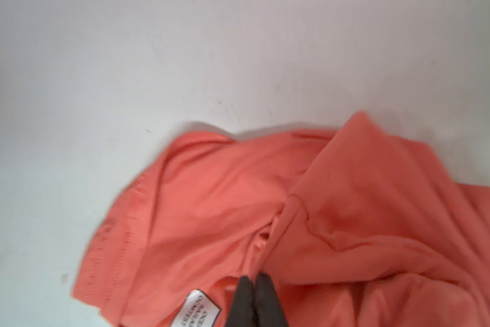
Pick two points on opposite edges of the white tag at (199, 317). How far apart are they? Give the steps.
True size ≈ 3.0 cm
Edge pixels: (180, 310), (214, 324)
Size in the image = sqrt((214 - 180)^2 + (324 - 310)^2) = 37 px
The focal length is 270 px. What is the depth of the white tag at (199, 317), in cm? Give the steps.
Depth = focal length * true size / size in the image = 270 * 3.0 / 37 = 21.9 cm
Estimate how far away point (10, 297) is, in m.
0.246
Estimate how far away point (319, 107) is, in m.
0.231
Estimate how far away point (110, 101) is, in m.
0.248
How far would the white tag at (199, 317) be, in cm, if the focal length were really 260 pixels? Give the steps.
Depth = focal length * true size / size in the image = 260 * 3.0 / 37 = 21.1 cm
